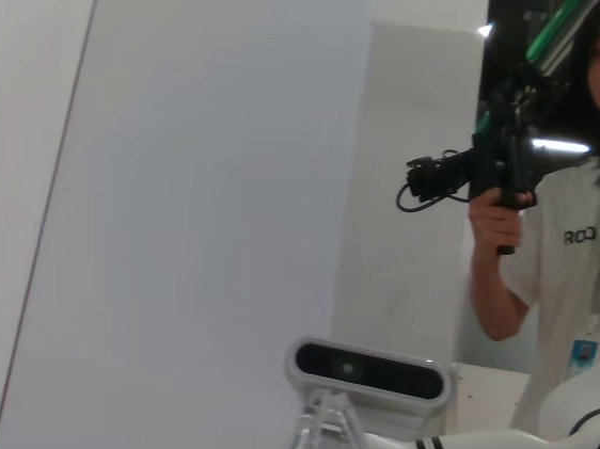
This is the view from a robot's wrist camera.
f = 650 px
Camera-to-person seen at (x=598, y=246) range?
1.061 m from the camera.
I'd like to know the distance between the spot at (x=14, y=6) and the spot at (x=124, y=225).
They're about 0.288 m apart.
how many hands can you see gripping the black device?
One hand
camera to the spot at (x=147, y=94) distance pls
0.894 m from the camera.
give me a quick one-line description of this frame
A person in a white T-shirt holds up a black handheld device with a cable at the right, next to a large pale panel, with a white-framed camera-like bar at the bottom.
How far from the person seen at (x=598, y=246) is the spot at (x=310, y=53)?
They're about 0.561 m apart.
